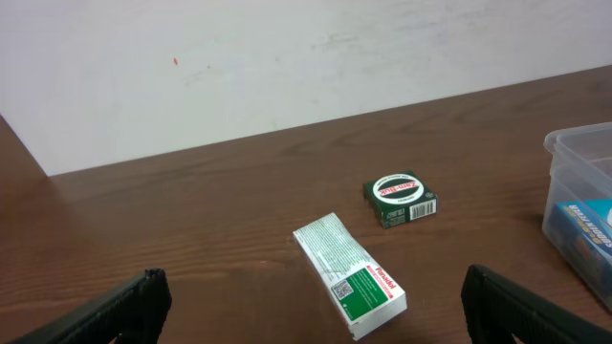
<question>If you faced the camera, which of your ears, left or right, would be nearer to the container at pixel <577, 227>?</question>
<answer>Left</answer>
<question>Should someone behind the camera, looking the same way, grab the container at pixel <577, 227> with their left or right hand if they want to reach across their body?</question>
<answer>Left</answer>
